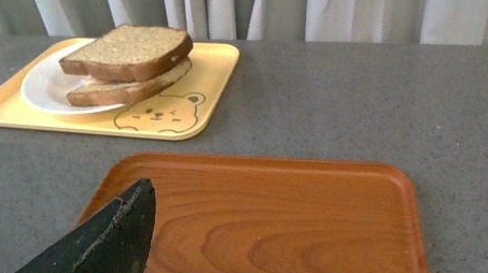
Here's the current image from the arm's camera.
Find the gripper-frame vertical offset from the pointing axis to the wooden tray at (277, 253). (Unit: centimetres) Answer in a sentence.

In the tool frame, the up-or-down offset from the tool line to the wooden tray at (277, 253) is 23.0cm down.

Looking at this frame, should the TCP go left to align with the wooden tray at (277, 253)? Yes or no?

yes

In gripper-forward terms, how far away is the wooden tray at (277, 253) from the tips? (Unit: centimetres) Answer in a sentence.

The approach-axis offset between the TCP and the wooden tray at (277, 253) is 17.4cm.

